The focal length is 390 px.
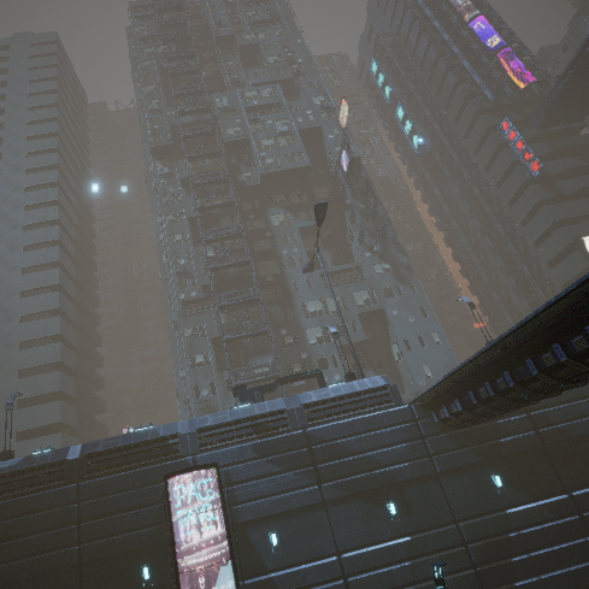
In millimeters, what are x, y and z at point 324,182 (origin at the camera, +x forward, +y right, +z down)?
(48921, 3383, -13411)

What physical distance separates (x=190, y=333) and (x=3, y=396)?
18302 millimetres

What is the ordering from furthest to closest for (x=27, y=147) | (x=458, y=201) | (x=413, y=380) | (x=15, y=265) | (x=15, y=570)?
(x=458, y=201) > (x=27, y=147) > (x=15, y=265) > (x=413, y=380) > (x=15, y=570)

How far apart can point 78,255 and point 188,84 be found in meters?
29.2

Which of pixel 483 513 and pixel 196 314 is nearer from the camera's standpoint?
pixel 483 513

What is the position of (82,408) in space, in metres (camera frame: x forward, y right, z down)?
(40.45, -23.98, 12.95)

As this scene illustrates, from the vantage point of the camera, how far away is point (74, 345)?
39.2 metres

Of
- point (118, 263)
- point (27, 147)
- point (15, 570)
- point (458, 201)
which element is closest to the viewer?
point (15, 570)

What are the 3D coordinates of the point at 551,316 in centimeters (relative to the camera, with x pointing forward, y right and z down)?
(1313, 810, 77)

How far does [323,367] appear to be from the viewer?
3710 centimetres

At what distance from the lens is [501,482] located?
65.3 ft

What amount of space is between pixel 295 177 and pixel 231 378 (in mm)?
25873

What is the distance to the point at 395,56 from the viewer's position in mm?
65102

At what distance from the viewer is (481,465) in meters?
20.3

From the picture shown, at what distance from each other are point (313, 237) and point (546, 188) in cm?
2609

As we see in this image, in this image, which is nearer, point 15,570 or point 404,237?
point 15,570

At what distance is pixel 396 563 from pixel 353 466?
4.58 metres

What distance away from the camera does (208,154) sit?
153ft

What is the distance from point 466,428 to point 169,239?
34.8 meters

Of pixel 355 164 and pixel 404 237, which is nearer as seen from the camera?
pixel 355 164

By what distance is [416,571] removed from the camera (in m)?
17.4

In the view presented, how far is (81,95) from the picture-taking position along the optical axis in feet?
224

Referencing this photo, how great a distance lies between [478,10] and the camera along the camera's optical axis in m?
62.5
